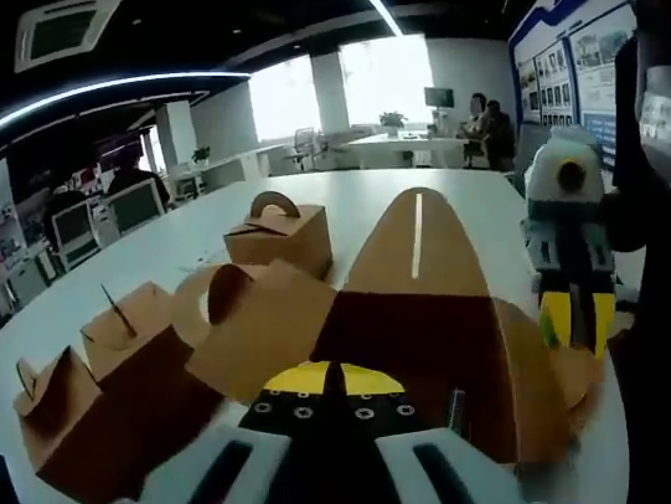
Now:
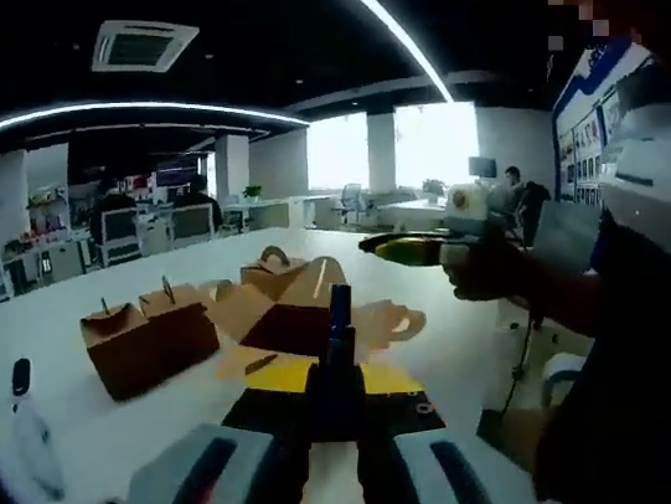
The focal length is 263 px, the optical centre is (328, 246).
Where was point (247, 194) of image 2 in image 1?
[197, 158]
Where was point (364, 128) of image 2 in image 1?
[308, 71]
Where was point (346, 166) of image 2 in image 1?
[294, 113]
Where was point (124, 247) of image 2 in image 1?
[82, 247]
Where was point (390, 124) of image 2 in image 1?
[336, 64]
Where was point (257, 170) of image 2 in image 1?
[203, 133]
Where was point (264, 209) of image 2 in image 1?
[217, 170]
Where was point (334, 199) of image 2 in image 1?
[287, 147]
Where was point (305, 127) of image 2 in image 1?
[246, 79]
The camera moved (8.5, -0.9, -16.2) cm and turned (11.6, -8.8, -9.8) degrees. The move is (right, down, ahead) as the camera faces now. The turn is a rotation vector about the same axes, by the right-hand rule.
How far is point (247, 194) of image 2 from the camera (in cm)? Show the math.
Same point in image 1: (197, 158)
Lens distortion: too large to triangulate
Depth ≈ 440.6 cm
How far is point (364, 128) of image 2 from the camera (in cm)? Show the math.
Same point in image 1: (308, 71)
Lens distortion: too large to triangulate
Depth ≈ 464.0 cm
